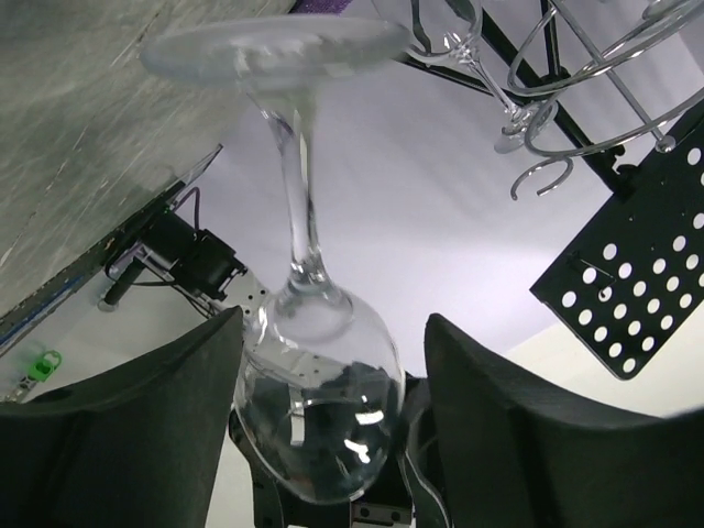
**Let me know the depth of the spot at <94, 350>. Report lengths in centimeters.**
Roughly 115.5 centimeters from the viewpoint.

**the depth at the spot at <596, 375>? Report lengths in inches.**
Estimated at 45.2 inches.

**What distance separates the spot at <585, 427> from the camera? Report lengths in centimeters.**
Roughly 4.6 centimeters from the viewpoint.

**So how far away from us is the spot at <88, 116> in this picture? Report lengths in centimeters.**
The depth is 19.9 centimeters.

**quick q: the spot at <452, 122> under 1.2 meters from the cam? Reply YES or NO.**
YES

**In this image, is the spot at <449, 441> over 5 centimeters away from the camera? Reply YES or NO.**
YES

